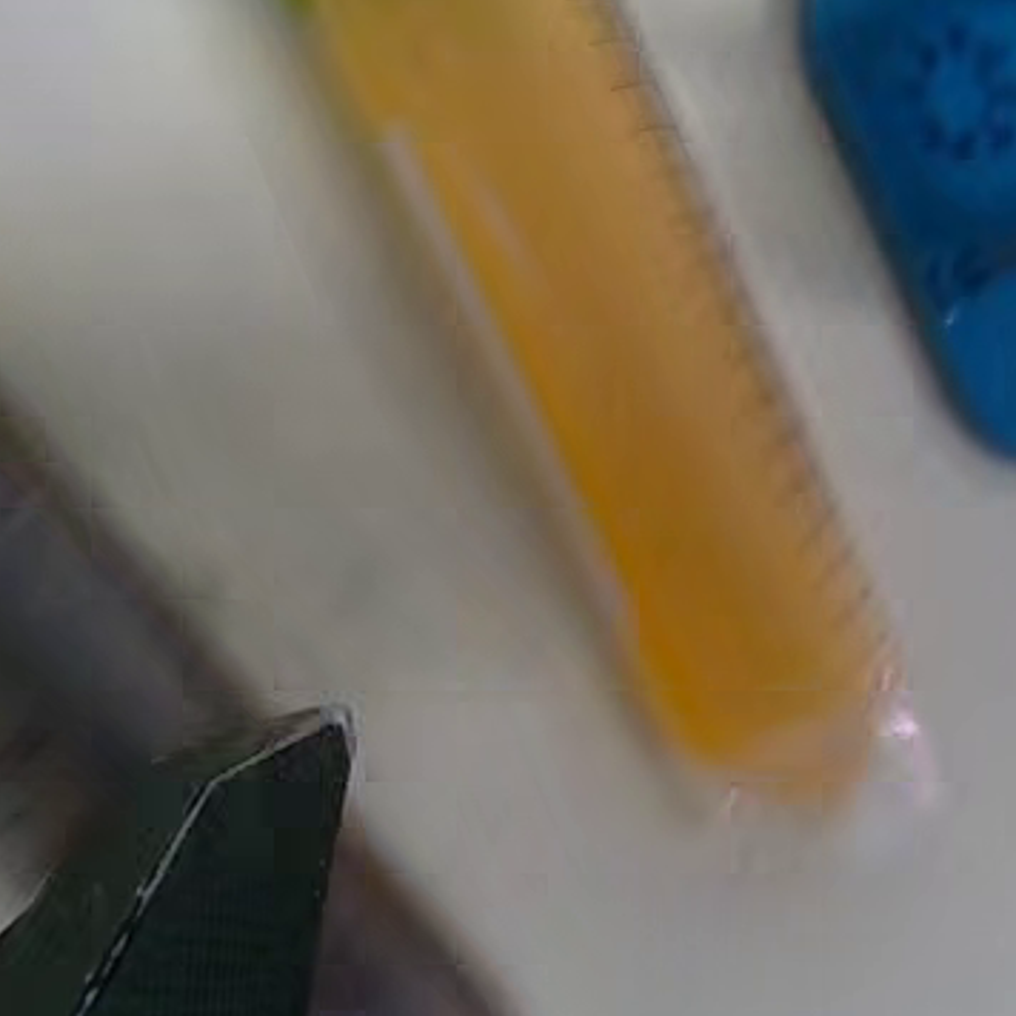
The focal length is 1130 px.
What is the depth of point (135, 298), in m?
0.12
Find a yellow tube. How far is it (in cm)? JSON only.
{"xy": [498, 81], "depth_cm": 10.9}
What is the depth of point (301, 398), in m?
0.13
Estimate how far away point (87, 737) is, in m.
0.10
